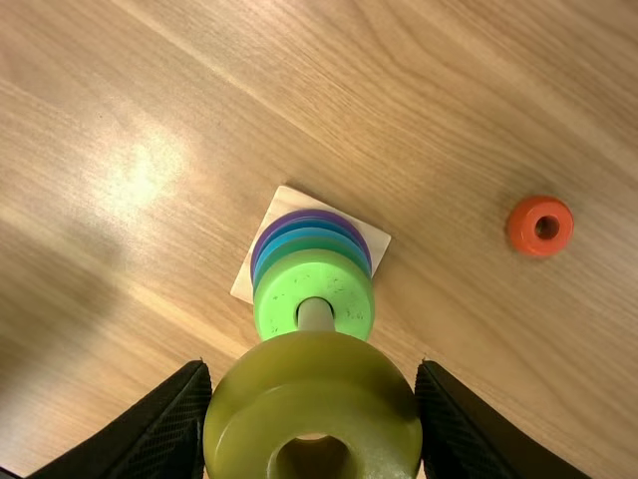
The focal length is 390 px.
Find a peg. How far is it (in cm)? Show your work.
Pixel: (316, 315)
Edge pixels: (297, 314), (333, 314)
Apparent size = 333 − 297 = 36 px
Physical size ≈ 1.4 cm
Depth = focal length × physical size / apparent size = 390 × 1.4 / 36 = 15.2 cm
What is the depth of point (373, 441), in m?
0.080
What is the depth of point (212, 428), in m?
0.081
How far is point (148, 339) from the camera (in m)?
0.286
